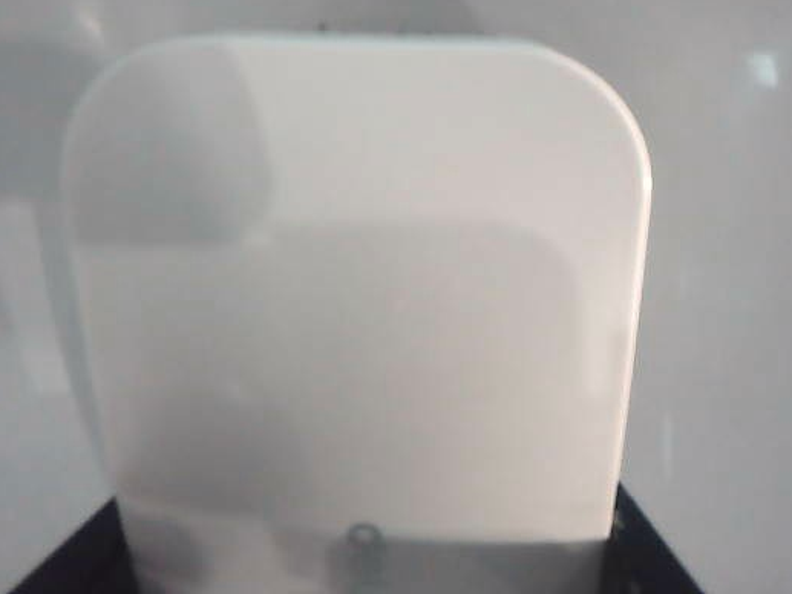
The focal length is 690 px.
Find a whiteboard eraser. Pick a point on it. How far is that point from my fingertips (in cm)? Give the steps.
Where the fingertips would meet: pixel (378, 495), depth ≈ 9.6 cm
Whiteboard eraser: pixel (359, 288), depth ≈ 7.9 cm
Ahead = object depth - fingertip depth = 7.9 - 9.6 = -1.7 cm
Right of the fingertips ≈ -0.1 cm
Down from the fingertips ≈ -3.0 cm
Total distance = √(ahead² + right² + down²) = √((-1.7)² + (-0.1)² + (-3.0)²) = 3.4 cm
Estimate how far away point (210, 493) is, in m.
0.08
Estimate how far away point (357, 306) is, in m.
0.08
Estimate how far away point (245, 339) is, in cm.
8.0
